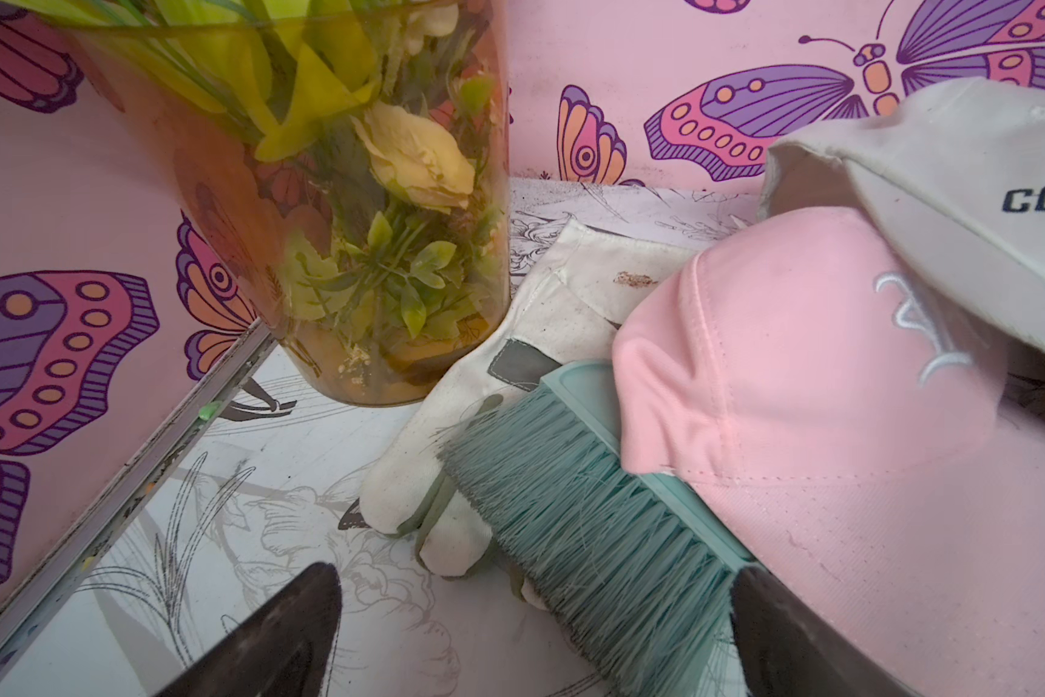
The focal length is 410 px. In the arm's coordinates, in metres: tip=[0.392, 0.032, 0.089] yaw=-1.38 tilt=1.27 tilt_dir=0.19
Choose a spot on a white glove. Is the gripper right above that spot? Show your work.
White glove: pixel (540, 303)
Spot straight below the gripper: (540, 667)
Error right in the picture ≈ 0.002 m
Error up in the picture ≈ 0.180 m
Picture right, in the arm's axes = (cos(yaw), sin(yaw)) = (cos(-1.38), sin(-1.38)) = (0.190, -0.982)
Picture up, in the arm's axes = (-sin(yaw), cos(yaw)) = (0.982, 0.190)
Move = error right × picture right + error up × picture up = 0.002 × (0.190, -0.982) + 0.180 × (0.982, 0.190) = (0.177, 0.032) m
Target = tip + move = (0.392, 0.032) + (0.177, 0.032) = (0.569, 0.064) m
Length of the move = √(0.177² + 0.032²) = 0.180 m
Lined up (within 0.02 m)? 0.180 ≥ 0.02, so no
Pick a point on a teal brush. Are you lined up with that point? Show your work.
Teal brush: pixel (579, 518)
Spot straight below the gripper: (540, 667)
Error right in the picture ≈ 0.016 m
Error up in the picture ≈ 0.042 m
Picture right, in the arm's axes = (cos(yaw), sin(yaw)) = (cos(-1.38), sin(-1.38)) = (0.190, -0.982)
Picture up, in the arm's axes = (-sin(yaw), cos(yaw)) = (0.982, 0.190)
Move = error right × picture right + error up × picture up = 0.016 × (0.190, -0.982) + 0.042 × (0.982, 0.190) = (0.044, -0.008) m
Target = tip + move = (0.392, 0.032) + (0.044, -0.008) = (0.436, 0.024) m
Length of the move = √(0.044² + (-0.008)²) = 0.045 m
Lined up (within 0.02 m)? 0.045 ≥ 0.02, so no
